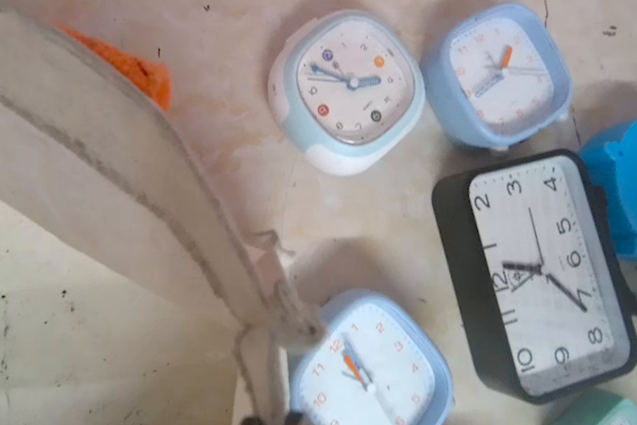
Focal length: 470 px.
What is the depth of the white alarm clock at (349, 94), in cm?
30.8
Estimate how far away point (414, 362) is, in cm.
29.6
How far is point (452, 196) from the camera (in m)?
0.324
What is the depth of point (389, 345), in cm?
29.5
